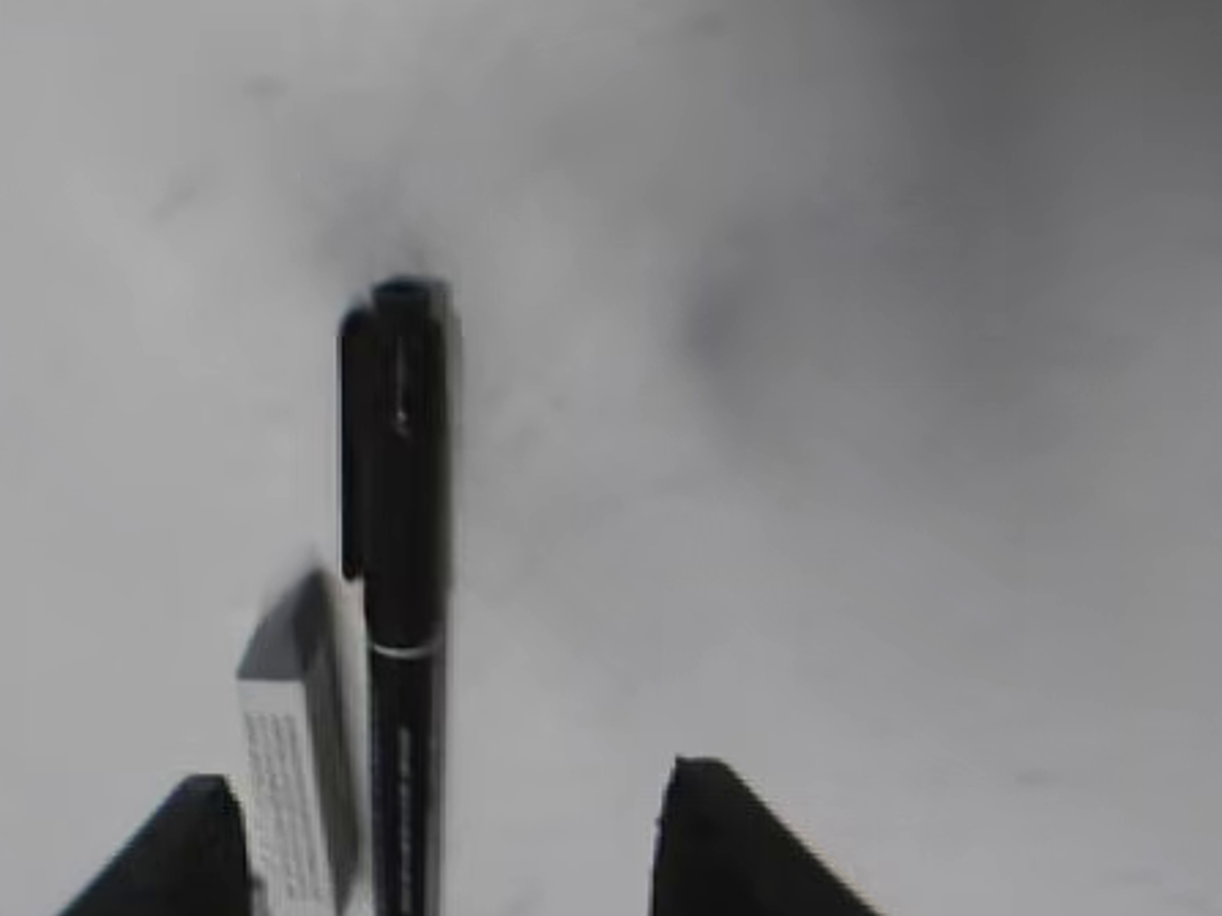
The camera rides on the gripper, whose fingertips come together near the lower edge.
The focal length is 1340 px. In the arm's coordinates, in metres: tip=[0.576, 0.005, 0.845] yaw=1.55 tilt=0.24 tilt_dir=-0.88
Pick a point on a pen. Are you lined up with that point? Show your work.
Pen: pixel (392, 340)
Where the gripper would land: (540, 496)
Gap right in the image ≈ -0.018 m
Gap up in the image ≈ 0.023 m
Image right, in the arm's axes = (cos(yaw), sin(yaw)) = (cos(1.55), sin(1.55)) = (0.021, 1.000)
Image up, in the arm's axes = (-sin(yaw), cos(yaw)) = (-1.000, 0.021)
Move = gap right × image right + gap up × image up = -0.018 × (0.021, 1.000) + 0.023 × (-1.000, 0.021) = (-0.023, -0.018) m
Goal = tip + move = (0.576, 0.005) + (-0.023, -0.018) = (0.553, -0.013) m
Distance to move = √((-0.023)² + (-0.018)²) = 0.029 m
Lined up (within 0.02 m)? 0.029 ≥ 0.02, so no
